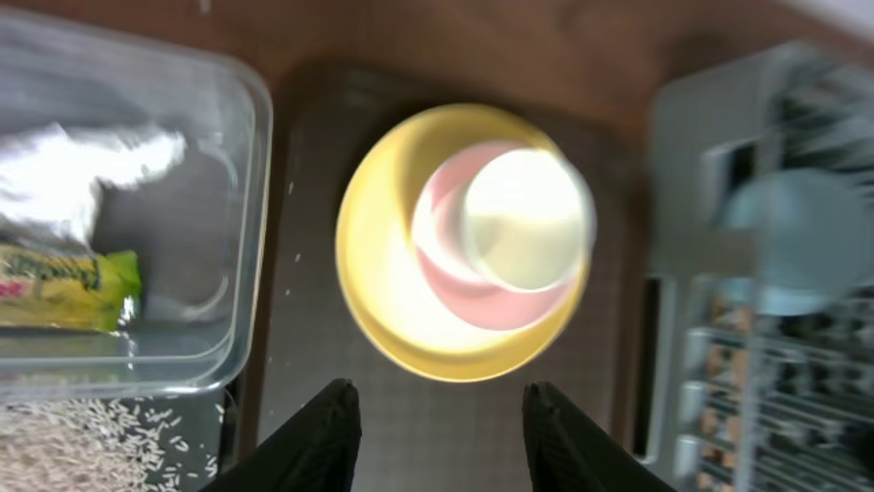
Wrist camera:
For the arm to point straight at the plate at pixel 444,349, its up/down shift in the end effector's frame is 13cm down.
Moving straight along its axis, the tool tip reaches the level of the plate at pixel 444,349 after 18cm.
